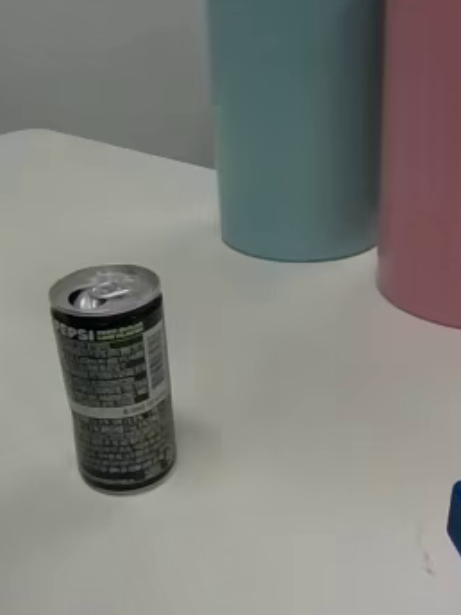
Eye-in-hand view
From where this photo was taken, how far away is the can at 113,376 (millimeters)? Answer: ~315 mm
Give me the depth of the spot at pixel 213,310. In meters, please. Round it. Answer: ~0.52 m
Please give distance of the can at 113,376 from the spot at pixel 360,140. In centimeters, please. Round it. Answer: ~33 cm
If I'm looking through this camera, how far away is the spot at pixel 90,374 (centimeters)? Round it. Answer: ~31 cm
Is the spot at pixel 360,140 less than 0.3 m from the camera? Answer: No
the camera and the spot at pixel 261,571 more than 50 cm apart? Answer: No
